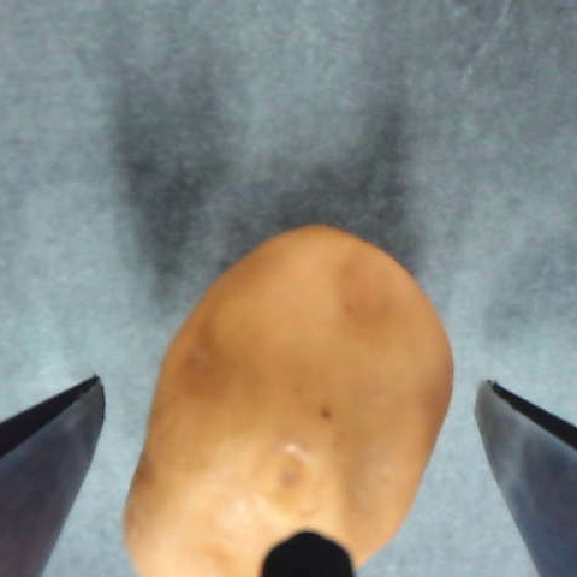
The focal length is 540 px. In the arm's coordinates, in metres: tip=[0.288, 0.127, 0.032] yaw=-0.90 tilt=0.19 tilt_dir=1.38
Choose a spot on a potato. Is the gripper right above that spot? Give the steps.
Potato: pixel (297, 398)
Where the gripper would land: (300, 391)
Offset right in the image ≈ 0.002 m
Offset up in the image ≈ 0.011 m
Image right, in the arm's axes = (cos(yaw), sin(yaw)) = (cos(-0.90), sin(-0.90)) = (0.622, -0.783)
Image up, in the arm's axes = (-sin(yaw), cos(yaw)) = (0.783, 0.622)
Move = offset right · image right + offset up · image up = 0.002 · (0.622, -0.783) + 0.011 · (0.783, 0.622) = (0.010, 0.005) m
Goal = tip + move = (0.288, 0.127) + (0.010, 0.005) = (0.298, 0.132) m
Distance to move = √(0.010² + 0.005²) = 0.011 m
Lined up (within 0.02 m)? 0.011 < 0.02, so yes
